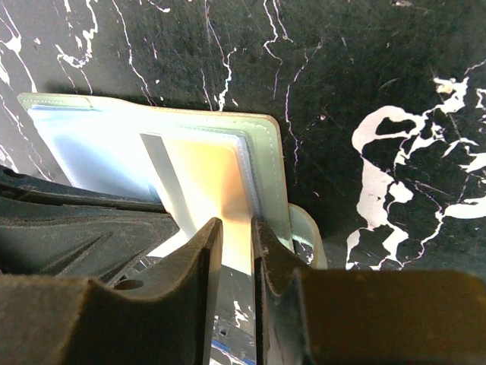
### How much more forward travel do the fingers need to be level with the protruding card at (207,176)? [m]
0.013

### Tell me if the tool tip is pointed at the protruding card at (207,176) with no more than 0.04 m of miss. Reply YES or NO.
YES.

